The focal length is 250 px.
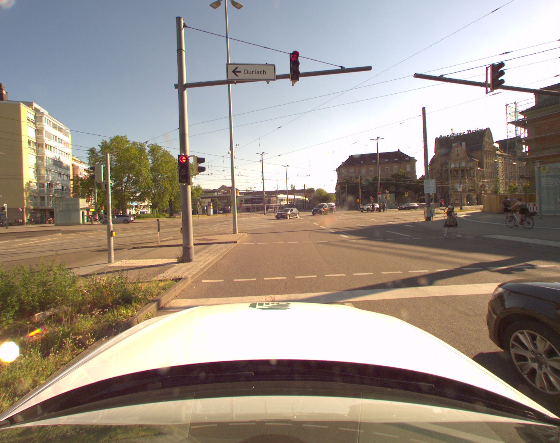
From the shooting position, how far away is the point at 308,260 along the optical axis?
7.70 meters

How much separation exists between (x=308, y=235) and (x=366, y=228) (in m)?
5.89

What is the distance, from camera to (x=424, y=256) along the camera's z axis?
7.94 metres

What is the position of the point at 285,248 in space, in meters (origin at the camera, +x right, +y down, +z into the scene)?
(0.21, 1.03, 9.85)

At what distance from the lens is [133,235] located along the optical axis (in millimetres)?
17237

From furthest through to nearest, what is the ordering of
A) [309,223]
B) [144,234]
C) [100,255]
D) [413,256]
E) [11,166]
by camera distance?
[11,166]
[309,223]
[144,234]
[100,255]
[413,256]

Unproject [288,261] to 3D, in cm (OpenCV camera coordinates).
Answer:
(23, 113, 742)

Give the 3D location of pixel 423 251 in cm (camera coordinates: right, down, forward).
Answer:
(489, 99, 896)

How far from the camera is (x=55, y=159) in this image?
52.8 metres

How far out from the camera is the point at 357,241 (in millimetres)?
11859

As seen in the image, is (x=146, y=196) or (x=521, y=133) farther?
(x=146, y=196)

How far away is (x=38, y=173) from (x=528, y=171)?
8022cm

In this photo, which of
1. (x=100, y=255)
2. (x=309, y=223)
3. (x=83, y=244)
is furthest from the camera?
(x=309, y=223)

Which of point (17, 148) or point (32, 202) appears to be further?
point (32, 202)

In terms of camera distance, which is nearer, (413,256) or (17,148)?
(413,256)

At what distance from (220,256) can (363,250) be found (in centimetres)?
516

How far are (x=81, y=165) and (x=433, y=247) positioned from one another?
3688 inches

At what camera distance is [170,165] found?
6798 cm

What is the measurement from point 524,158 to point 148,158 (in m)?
69.3

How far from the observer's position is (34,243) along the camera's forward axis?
14.2m

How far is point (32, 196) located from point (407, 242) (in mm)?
65793

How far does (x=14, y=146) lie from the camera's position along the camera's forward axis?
4334cm

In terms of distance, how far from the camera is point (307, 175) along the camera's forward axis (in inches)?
1275
